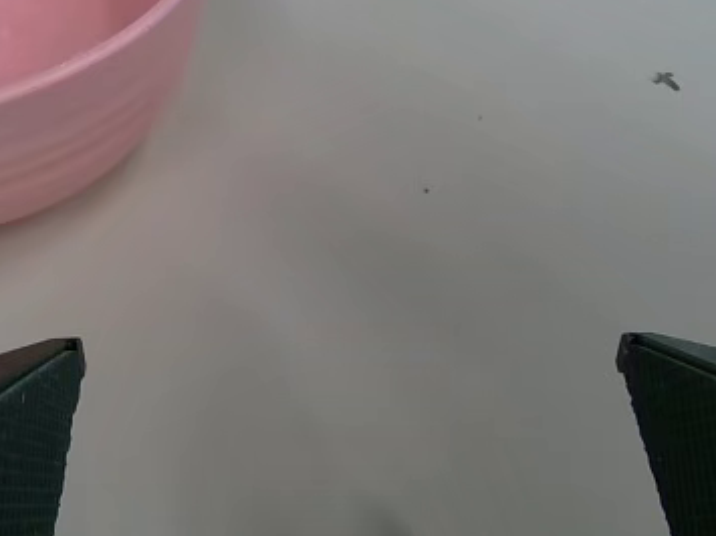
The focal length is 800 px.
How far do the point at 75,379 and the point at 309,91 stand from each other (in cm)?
14.1

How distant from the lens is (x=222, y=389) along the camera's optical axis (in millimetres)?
156

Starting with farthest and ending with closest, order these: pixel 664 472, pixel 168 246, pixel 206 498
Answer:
pixel 168 246
pixel 206 498
pixel 664 472

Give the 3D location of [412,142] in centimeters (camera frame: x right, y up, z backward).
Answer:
(1.4, 3.2, -20.9)

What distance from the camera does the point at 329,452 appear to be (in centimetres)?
14.9

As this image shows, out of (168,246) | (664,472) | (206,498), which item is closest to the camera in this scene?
(664,472)

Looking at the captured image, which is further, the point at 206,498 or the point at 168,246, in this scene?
the point at 168,246

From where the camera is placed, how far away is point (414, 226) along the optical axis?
7.47 inches

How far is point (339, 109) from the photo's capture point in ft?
0.707

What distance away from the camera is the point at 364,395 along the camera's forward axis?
0.158 metres

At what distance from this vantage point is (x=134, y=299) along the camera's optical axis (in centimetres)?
16.9

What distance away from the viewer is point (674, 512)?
0.302 feet

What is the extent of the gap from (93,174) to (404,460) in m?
0.097

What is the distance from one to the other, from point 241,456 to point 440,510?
38 millimetres

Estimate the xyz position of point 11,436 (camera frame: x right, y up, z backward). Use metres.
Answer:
(-0.034, -0.016, -0.074)

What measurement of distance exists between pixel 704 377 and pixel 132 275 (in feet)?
0.403

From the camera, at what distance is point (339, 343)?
0.166 metres

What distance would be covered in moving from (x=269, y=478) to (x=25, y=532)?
0.234 ft

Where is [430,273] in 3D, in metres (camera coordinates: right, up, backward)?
(0.016, -0.001, -0.180)

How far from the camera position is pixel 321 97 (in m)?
0.218

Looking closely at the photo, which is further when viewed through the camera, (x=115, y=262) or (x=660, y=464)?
(x=115, y=262)

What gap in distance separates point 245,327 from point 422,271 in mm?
42

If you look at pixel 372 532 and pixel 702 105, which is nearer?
pixel 372 532
